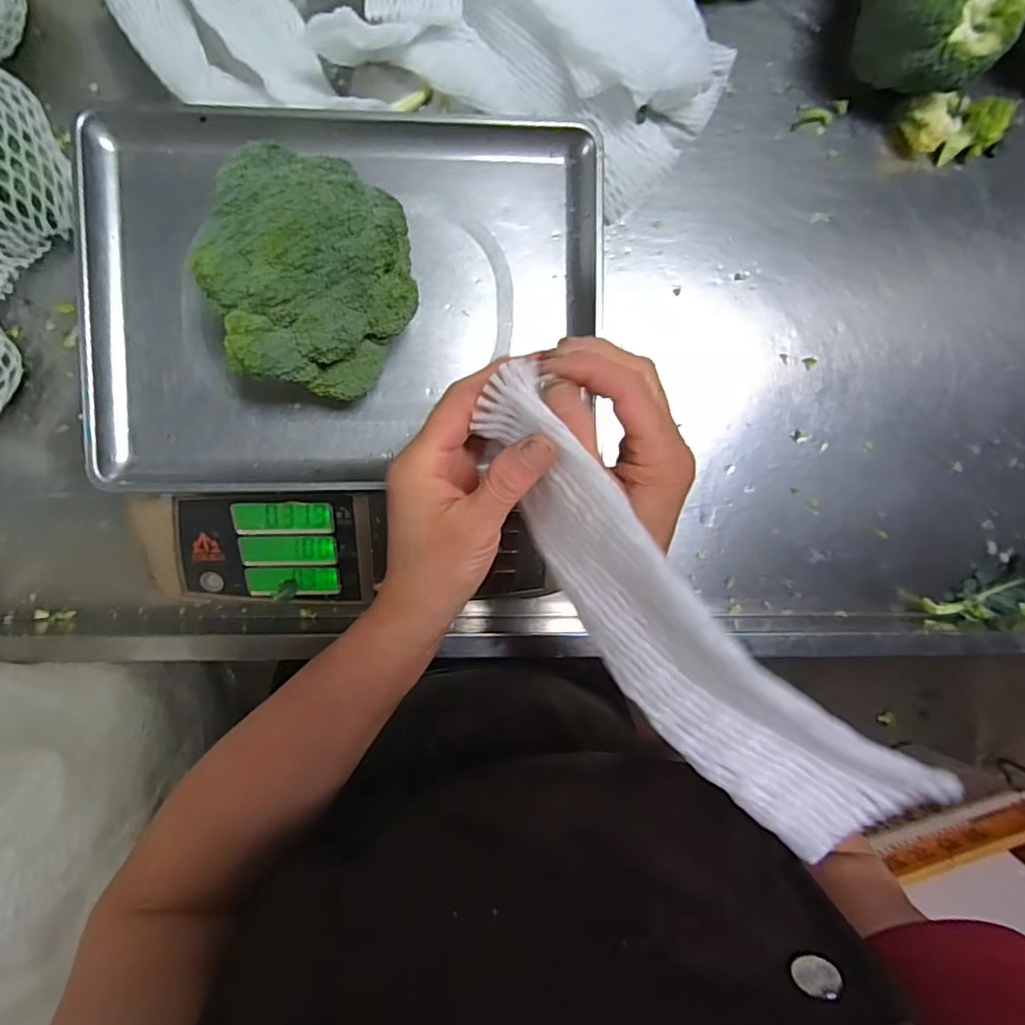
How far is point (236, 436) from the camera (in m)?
0.376
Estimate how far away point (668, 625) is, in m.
0.231
